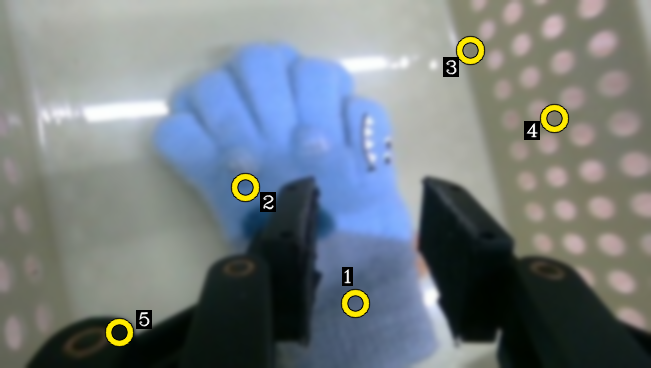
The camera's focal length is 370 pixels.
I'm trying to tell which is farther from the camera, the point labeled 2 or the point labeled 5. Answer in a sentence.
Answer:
The point labeled 2 is deeper.
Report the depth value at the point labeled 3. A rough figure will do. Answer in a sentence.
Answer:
It's about 187 mm away.
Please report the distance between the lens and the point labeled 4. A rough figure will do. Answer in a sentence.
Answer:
It's 153 mm away.
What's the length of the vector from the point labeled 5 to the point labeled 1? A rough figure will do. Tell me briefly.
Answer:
Somewhere around 87 mm.
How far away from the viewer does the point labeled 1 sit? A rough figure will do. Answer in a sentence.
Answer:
Its depth is about 130 mm.
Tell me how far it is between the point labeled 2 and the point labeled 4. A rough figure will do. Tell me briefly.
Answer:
About 130 mm.
